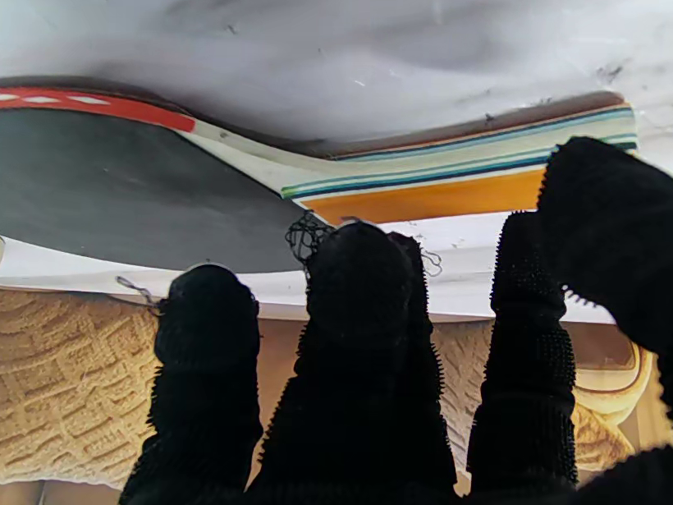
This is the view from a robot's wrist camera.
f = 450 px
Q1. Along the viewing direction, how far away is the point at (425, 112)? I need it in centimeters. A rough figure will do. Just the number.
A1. 12

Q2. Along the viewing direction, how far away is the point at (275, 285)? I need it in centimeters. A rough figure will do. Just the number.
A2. 32

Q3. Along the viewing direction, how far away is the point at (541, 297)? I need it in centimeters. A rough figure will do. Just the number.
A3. 11

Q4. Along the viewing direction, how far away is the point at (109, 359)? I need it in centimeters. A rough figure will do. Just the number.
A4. 48

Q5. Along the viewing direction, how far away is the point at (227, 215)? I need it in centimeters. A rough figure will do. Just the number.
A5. 17

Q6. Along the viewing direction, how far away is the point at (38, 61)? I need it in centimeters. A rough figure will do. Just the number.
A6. 11

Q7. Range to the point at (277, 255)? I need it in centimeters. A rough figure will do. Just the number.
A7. 22

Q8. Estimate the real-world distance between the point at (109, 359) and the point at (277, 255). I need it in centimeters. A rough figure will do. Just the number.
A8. 33

